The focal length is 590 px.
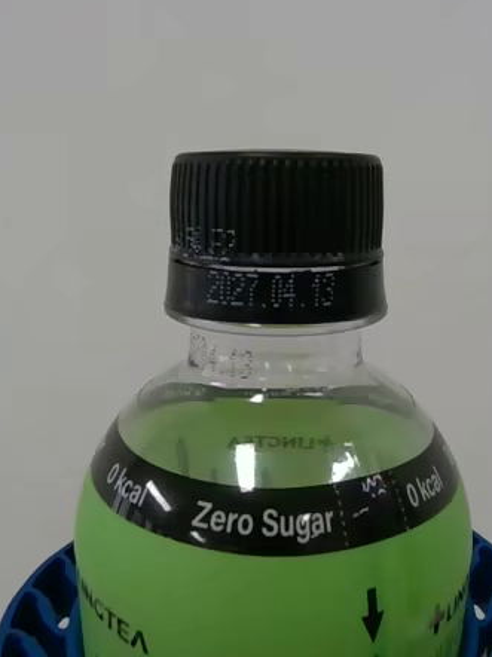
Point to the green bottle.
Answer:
[275,590]

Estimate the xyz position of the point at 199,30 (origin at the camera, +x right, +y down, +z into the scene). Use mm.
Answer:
(-21, -135, 264)

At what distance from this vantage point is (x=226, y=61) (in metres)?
0.26

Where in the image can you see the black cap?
(275, 238)

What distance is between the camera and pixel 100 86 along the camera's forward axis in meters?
0.27

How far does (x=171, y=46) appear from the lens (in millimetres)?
264

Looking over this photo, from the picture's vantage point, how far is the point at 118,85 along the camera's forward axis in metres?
0.27

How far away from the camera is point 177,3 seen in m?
0.27

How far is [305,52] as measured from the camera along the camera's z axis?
25.9cm

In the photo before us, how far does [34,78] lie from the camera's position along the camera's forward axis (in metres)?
0.27

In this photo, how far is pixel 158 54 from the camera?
0.26m
